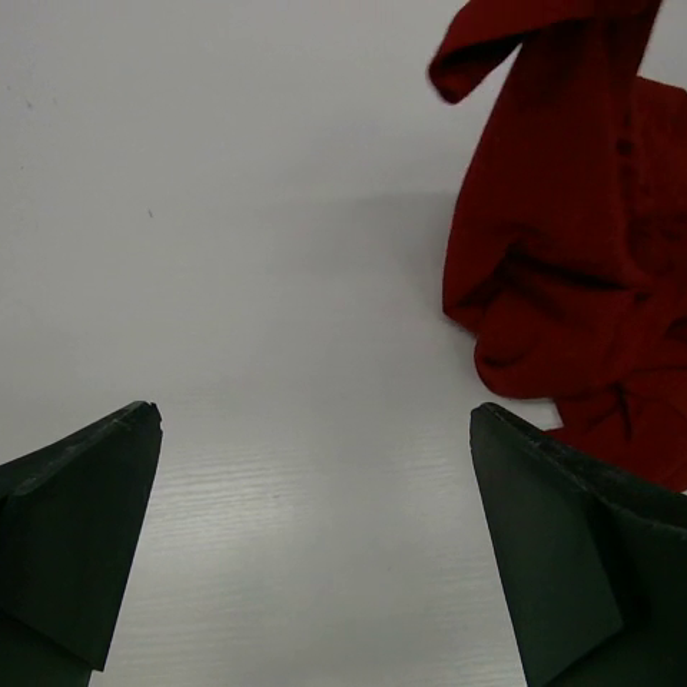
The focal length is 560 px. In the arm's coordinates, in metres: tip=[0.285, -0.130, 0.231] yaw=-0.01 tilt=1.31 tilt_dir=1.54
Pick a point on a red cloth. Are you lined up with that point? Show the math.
Red cloth: at (614, 264)
Going straight down, the gripper lands at: (301, 518)
Offset right in the image ~ 0.185 m
Offset up in the image ~ 0.139 m
Image right, in the arm's axes = (cos(yaw), sin(yaw)) = (cos(-0.01), sin(-0.01)) = (1.000, -0.010)
Image up, in the arm's axes = (-sin(yaw), cos(yaw)) = (0.010, 1.000)
Move = offset right * image right + offset up * image up = 0.185 * (1.000, -0.010) + 0.139 * (0.010, 1.000) = (0.186, 0.137) m
Goal = tip + move = (0.285, -0.130) + (0.186, 0.137) = (0.471, 0.007) m
Distance to move = sqrt(0.186**2 + 0.137**2) = 0.231 m
Lined up (within 0.02 m)? 0.231 >= 0.02, so no
